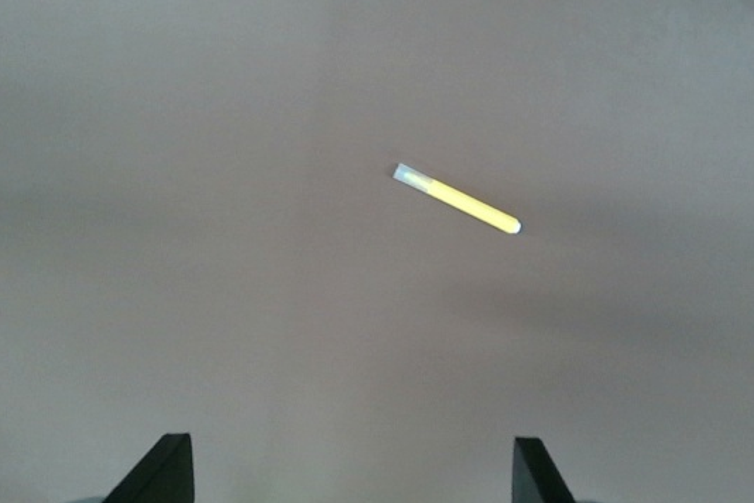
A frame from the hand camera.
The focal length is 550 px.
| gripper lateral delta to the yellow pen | Right 73 mm |
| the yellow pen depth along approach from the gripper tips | 373 mm |
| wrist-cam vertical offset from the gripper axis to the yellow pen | Up 67 mm |
